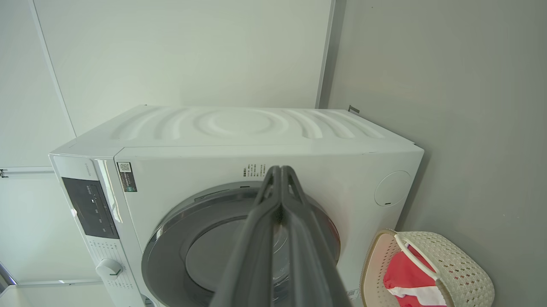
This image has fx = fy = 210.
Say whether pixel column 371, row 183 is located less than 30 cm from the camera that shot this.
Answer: no
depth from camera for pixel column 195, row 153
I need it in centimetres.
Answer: about 36.4 cm
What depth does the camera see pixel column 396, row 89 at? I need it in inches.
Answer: about 22.8 in
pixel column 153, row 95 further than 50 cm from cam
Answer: yes
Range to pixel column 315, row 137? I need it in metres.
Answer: about 0.444 m
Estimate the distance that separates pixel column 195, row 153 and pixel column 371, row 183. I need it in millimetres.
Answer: about 358 mm
